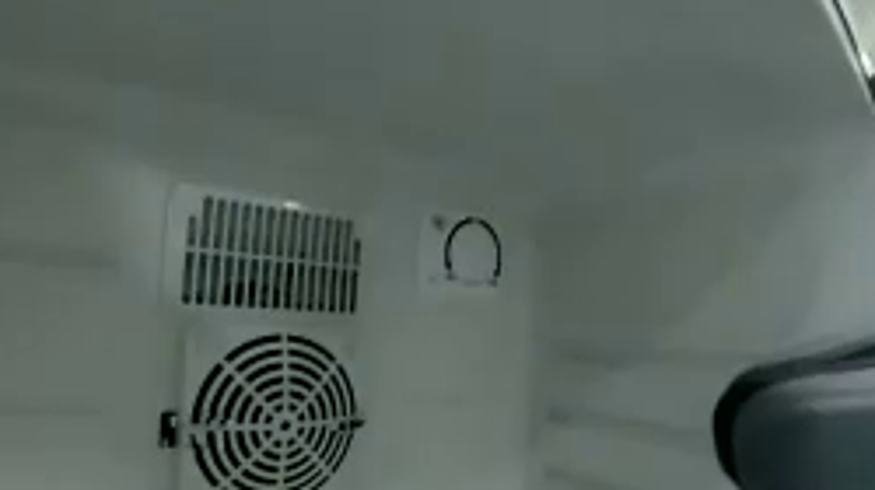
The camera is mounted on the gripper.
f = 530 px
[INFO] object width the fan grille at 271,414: 8 centimeters
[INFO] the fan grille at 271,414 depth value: 23 centimeters
